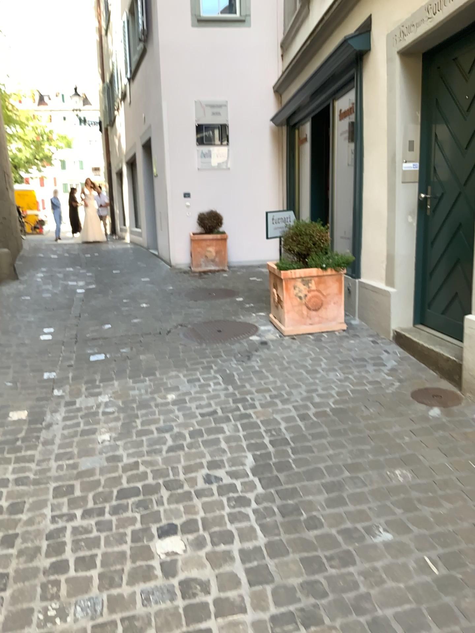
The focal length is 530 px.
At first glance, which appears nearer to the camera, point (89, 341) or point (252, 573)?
point (252, 573)

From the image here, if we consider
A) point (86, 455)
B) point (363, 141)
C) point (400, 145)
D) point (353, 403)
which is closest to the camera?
point (86, 455)

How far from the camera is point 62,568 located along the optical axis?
1.97m

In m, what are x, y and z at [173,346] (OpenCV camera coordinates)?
(-0.54, 0.26, 4.41)

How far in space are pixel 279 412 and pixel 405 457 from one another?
78 centimetres

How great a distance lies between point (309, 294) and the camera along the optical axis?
4402 millimetres

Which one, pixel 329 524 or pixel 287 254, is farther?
pixel 287 254

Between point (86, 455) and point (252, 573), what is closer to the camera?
point (252, 573)

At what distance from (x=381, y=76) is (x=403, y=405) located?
8.47 feet

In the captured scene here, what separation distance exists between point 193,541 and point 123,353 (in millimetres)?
2391

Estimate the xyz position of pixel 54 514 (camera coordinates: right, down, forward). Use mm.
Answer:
(-785, 852, 2270)

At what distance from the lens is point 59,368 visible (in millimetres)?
4000

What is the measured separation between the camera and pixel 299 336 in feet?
14.7

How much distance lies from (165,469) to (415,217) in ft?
8.81

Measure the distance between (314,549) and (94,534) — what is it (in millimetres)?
877

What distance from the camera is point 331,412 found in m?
3.05

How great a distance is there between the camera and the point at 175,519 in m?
2.21

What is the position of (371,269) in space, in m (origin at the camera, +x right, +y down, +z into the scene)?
(1.14, -0.39, 4.57)

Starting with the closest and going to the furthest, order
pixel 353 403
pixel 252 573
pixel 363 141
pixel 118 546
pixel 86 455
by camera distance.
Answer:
pixel 252 573, pixel 118 546, pixel 86 455, pixel 353 403, pixel 363 141

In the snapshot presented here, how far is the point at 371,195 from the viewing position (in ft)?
14.7

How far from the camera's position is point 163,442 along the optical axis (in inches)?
111

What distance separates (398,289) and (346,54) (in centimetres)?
226

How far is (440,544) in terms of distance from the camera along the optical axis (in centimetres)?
201
